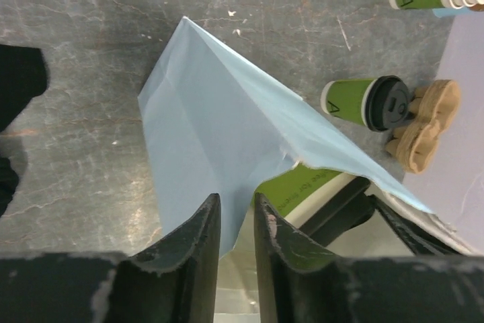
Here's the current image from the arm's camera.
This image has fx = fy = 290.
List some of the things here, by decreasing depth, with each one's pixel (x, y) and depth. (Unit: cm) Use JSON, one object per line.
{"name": "brown cardboard cup holder", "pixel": [434, 107], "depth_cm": 61.3}
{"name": "green paper cup", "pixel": [380, 104], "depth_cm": 42.5}
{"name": "green paper cup", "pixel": [297, 194], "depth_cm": 19.1}

